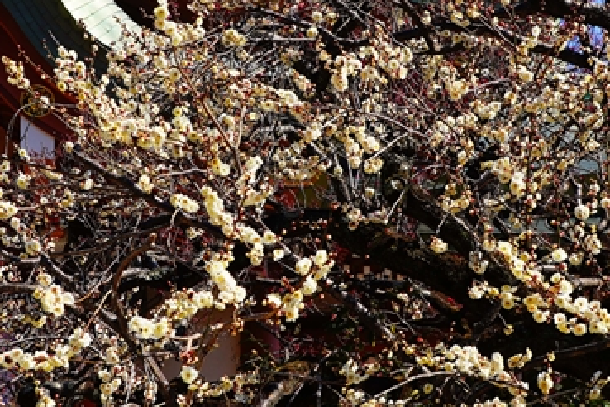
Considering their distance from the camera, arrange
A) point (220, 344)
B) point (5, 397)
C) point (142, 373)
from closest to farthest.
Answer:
point (142, 373) < point (5, 397) < point (220, 344)

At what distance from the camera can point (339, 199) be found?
5749mm

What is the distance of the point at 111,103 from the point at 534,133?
5.65ft

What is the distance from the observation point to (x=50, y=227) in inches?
278

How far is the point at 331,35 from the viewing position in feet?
17.4

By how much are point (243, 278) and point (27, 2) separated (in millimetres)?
2736

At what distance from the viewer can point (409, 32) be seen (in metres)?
5.48

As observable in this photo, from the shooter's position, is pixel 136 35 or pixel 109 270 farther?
pixel 136 35

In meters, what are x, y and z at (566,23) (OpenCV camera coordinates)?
(1.12, -0.77, 5.59)

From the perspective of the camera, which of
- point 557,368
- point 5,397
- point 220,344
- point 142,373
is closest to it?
point 142,373

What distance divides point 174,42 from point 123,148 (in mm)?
697

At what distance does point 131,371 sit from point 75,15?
2.72 m

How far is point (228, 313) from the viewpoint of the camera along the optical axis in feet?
23.6

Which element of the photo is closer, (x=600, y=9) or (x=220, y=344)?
(x=600, y=9)

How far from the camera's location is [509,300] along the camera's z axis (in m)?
4.35

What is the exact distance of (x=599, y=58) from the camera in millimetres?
5076

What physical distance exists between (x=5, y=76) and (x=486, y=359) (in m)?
4.41

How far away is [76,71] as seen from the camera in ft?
18.3

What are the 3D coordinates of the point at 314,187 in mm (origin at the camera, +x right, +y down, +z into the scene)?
(49, -78, 6464)

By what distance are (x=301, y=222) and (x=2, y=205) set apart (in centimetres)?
166

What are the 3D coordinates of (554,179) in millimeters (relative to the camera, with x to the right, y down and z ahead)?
(1018, -98, 5326)

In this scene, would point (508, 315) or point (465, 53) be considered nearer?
point (508, 315)

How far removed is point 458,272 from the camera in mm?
5422
